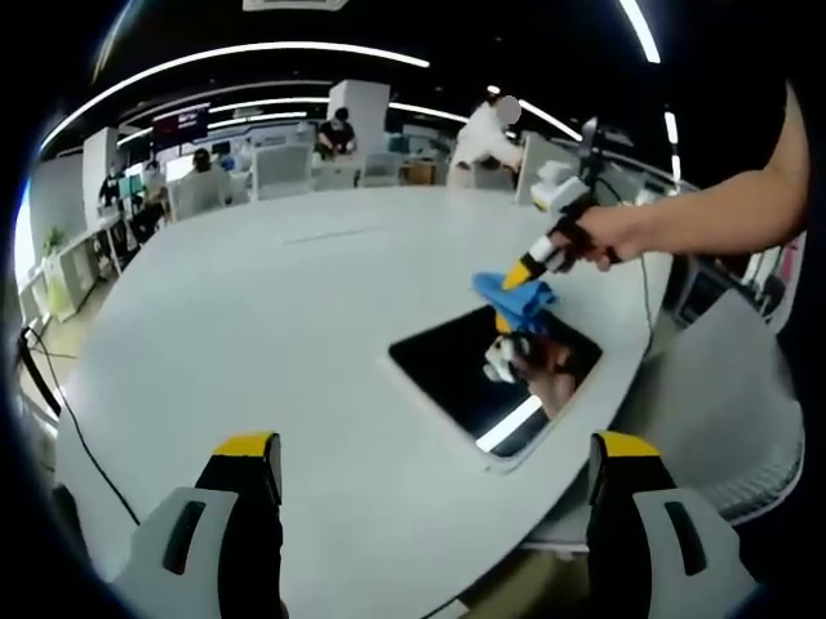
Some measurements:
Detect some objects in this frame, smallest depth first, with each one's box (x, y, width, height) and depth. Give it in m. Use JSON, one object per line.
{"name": "black tablet", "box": [388, 306, 213, 152], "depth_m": 0.266}
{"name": "white chair", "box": [253, 144, 59, 56], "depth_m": 1.527}
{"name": "white chair", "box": [472, 165, 42, 27], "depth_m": 1.631}
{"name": "white chair", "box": [359, 153, 42, 35], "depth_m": 2.850}
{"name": "computer monitor", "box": [388, 135, 22, 20], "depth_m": 3.669}

